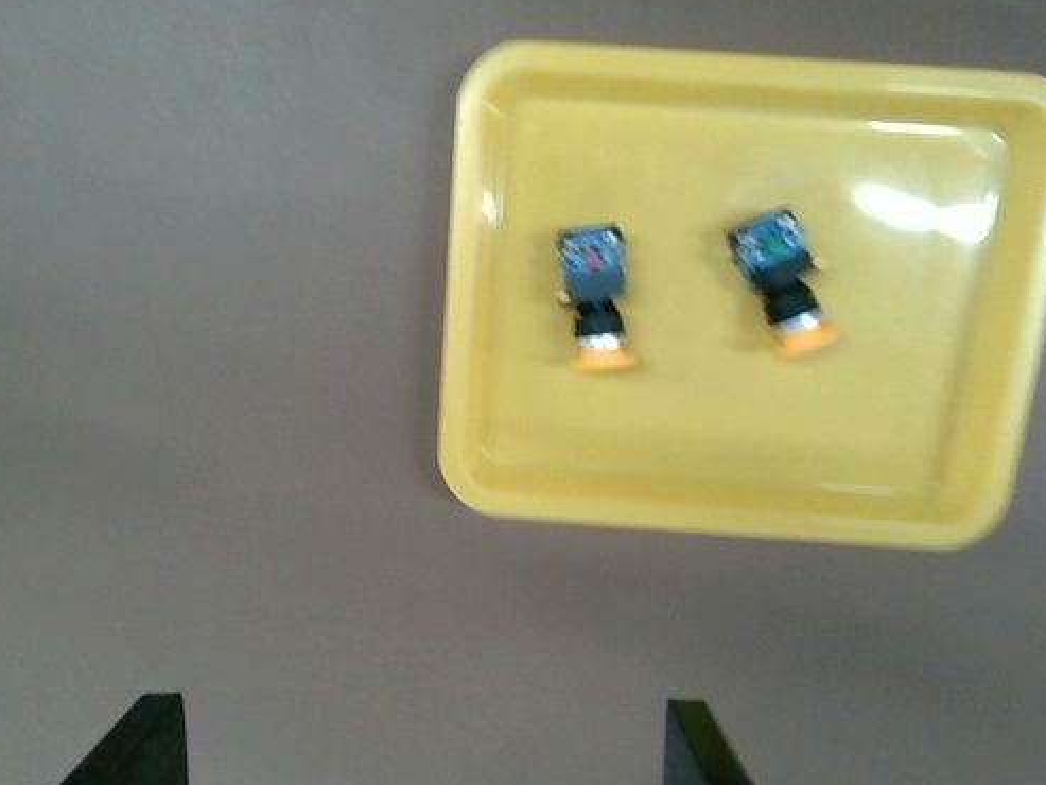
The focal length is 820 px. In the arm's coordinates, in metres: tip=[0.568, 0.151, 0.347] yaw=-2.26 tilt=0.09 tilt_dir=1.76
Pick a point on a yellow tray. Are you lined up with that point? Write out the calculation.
Yellow tray: at (928, 181)
Where the gripper would land: (495, 412)
Error right in the image ≈ 0.250 m
Error up in the image ≈ 0.132 m
Image right, in the arm's axes = (cos(yaw), sin(yaw)) = (cos(-2.26), sin(-2.26)) = (-0.636, -0.772)
Image up, in the arm's axes = (-sin(yaw), cos(yaw)) = (0.772, -0.636)
Move = error right × image right + error up × image up = 0.250 × (-0.636, -0.772) + 0.132 × (0.772, -0.636) = (-0.057, -0.277) m
Target = tip + move = (0.568, 0.151) + (-0.057, -0.277) = (0.511, -0.126) m
Distance to move = √((-0.057)² + (-0.277)²) = 0.283 m
Lined up (within 0.02 m)? 0.283 ≥ 0.02, so no
